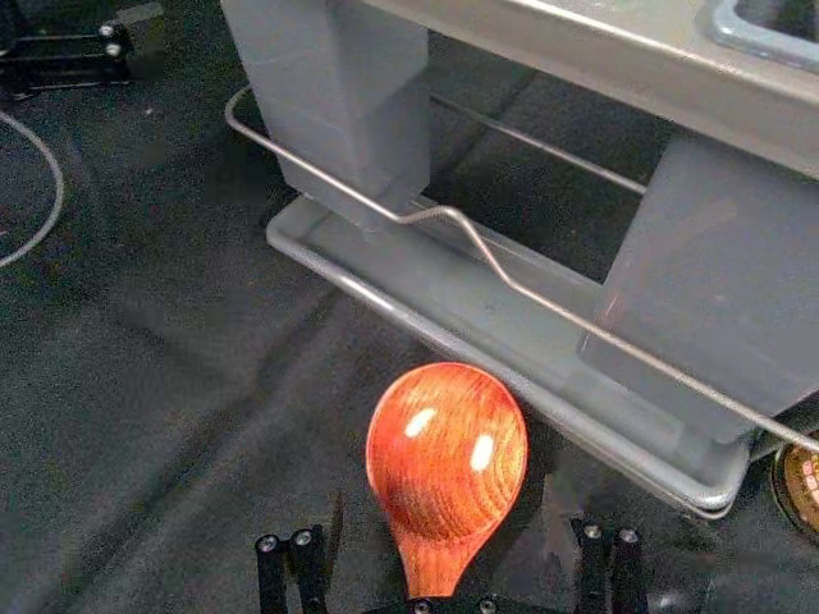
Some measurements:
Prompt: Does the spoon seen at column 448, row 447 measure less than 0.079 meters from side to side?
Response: Yes.

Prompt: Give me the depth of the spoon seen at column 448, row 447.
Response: Around 195 millimeters.

